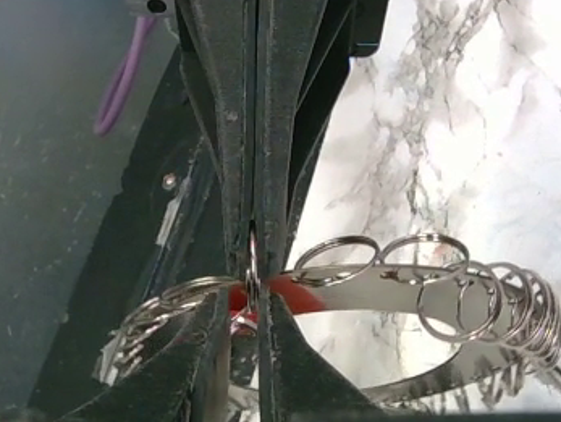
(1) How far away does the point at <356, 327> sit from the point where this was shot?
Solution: 34.7 cm from the camera.
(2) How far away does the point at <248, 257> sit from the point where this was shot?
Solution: 15.1 cm from the camera.
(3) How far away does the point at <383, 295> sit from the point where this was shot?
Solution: 16.3 cm from the camera.
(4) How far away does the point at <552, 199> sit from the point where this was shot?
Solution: 33.9 cm from the camera.
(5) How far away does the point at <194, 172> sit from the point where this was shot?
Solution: 44.8 cm from the camera.
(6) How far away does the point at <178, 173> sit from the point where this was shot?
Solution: 45.4 cm from the camera.
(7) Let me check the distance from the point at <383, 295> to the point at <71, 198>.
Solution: roughly 37.6 cm
